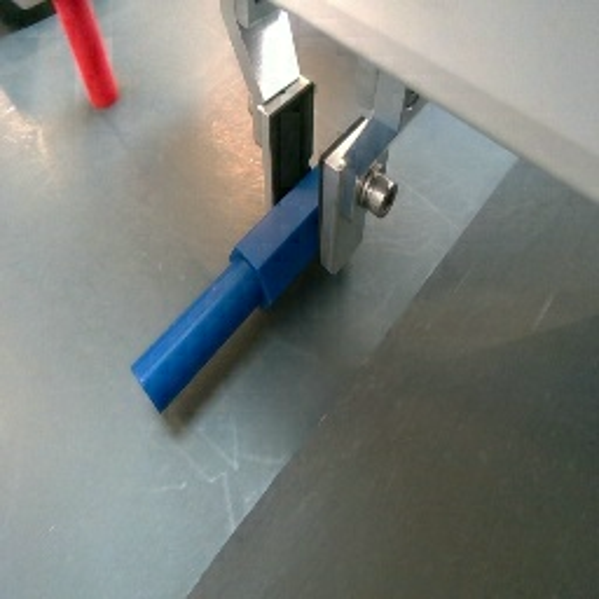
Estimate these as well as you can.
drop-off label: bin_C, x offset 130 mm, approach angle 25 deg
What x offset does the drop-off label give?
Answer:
The drop-off label gives an x offset of 130 mm.
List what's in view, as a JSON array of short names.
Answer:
["gripper jaws", "blue peg", "red rod", "socket head screw", "scratched grey surface", "grey panel"]
Distance of the blue peg at (223,328) from camera < 7 cm?
Answer:
nope
Is the distance from the camera to the surface at (50,22) smaller than the distance from the camera to the surface at (62,331)?
Answer:
nope
distance from camera to the surface at (558,396) in cm?
Answer:
7.4 cm
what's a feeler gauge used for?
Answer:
Measuring small gaps between parts.
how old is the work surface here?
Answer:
Can't tell from a photo.
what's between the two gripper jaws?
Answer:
The blue peg is between the two jaws.
Tell me: the surface at (506,331) or the surface at (33,377), which is nearer the camera?
Answer:
the surface at (506,331)
